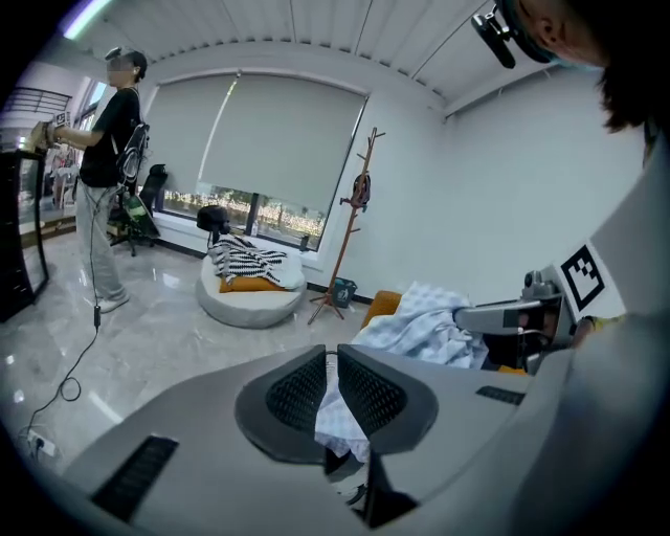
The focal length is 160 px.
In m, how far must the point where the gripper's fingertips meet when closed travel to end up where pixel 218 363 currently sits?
0.994

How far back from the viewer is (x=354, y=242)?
167.4 centimetres

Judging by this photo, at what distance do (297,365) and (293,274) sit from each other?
4.065 feet

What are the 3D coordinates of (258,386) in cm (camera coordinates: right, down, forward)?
(-3.1, 5.0, 5.4)

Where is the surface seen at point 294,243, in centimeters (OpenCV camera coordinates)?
(-46.5, -31.6, 193.8)

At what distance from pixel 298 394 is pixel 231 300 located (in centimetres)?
105.2

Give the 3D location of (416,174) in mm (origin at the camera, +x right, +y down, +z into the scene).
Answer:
(938, -1050, 1479)

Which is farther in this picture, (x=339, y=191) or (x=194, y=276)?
(x=339, y=191)

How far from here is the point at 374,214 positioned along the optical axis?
1.594m

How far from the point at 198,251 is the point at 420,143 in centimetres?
284.4

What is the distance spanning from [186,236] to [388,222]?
2302 mm

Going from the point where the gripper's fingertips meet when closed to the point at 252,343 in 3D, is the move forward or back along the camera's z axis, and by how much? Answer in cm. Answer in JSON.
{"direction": "forward", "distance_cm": 75.5}

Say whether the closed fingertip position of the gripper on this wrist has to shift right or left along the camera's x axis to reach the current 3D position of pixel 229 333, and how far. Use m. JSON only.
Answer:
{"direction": "left", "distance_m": 0.665}

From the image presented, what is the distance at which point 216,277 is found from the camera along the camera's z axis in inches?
40.07

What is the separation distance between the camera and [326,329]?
50.28 inches

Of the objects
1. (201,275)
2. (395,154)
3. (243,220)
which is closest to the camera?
(201,275)

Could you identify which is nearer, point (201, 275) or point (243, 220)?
point (201, 275)

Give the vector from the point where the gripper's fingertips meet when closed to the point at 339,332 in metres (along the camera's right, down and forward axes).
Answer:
(0.061, 0.497, 1.186)

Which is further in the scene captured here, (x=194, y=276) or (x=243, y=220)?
(x=243, y=220)

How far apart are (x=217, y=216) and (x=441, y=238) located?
2547 mm

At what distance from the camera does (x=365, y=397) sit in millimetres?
73

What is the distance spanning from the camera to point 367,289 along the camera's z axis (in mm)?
1832

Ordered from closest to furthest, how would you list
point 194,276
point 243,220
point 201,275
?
point 201,275 < point 194,276 < point 243,220

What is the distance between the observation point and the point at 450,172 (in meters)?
1.361

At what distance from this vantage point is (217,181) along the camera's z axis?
1522 millimetres

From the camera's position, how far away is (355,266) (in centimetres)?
174.8

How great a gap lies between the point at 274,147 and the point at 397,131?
4.549ft
